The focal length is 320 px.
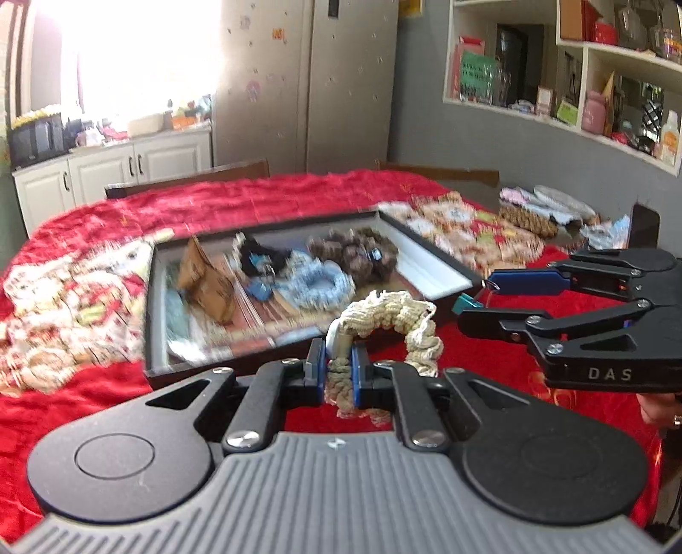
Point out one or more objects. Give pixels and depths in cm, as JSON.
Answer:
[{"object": "red cloth", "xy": [239, 200], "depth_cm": 56.1}, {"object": "cream scrunchie", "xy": [386, 318], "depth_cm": 15.3}]

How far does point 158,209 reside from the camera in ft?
1.694

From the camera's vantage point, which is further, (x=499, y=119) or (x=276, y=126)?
(x=276, y=126)

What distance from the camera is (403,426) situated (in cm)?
6.5

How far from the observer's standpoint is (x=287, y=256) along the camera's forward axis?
0.349 m

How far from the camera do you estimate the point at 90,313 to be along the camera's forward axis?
0.900 ft

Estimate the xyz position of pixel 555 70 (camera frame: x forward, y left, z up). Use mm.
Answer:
(1464, -1495, 1380)

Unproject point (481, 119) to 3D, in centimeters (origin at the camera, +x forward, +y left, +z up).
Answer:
(112.1, -60.1, 63.3)

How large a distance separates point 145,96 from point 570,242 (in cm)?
240.9

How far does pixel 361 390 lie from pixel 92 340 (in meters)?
0.293

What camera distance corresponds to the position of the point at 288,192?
625 millimetres

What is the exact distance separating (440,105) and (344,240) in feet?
4.255

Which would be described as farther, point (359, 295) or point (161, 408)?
point (359, 295)

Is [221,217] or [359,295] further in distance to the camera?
[221,217]

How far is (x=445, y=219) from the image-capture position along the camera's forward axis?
21.86 inches

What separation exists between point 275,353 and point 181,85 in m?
2.228

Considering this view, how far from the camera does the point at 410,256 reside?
0.407m

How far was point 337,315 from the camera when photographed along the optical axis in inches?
11.95
